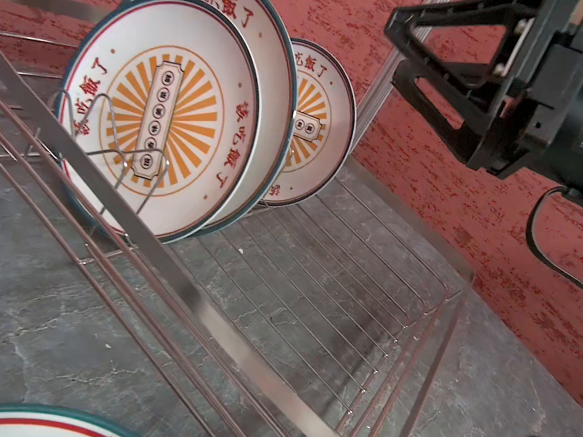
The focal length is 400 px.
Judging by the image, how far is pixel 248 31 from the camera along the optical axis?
1.025 ft

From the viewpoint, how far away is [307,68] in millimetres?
462

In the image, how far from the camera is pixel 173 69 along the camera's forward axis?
1.072 ft

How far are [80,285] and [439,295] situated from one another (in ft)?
1.585

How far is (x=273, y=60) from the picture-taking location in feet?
0.986

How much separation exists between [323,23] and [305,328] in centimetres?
51.7

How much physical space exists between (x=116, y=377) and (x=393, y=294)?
0.363 m

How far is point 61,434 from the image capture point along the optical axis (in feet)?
0.646

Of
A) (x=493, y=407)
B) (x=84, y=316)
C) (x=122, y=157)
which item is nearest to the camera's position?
(x=84, y=316)

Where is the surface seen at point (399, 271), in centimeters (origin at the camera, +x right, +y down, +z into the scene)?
(16.2, 7.4, 57.9)

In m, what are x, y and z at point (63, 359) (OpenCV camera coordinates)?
(-0.139, 0.081, 0.253)

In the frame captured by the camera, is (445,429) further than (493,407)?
No

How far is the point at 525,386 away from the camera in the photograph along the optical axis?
0.530m

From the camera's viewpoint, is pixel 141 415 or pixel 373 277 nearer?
pixel 141 415

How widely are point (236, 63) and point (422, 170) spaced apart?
0.617 meters

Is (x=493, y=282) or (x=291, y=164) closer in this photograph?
(x=291, y=164)

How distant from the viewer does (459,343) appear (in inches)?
20.28

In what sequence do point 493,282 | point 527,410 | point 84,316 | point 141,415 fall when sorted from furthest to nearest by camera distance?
point 493,282, point 527,410, point 84,316, point 141,415

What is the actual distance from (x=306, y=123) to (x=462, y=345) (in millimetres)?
343

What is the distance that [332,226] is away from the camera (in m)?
0.571

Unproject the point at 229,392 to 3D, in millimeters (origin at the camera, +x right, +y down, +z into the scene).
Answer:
(-44, 119, 292)

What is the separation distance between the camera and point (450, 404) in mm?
413

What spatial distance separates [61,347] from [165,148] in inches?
5.85
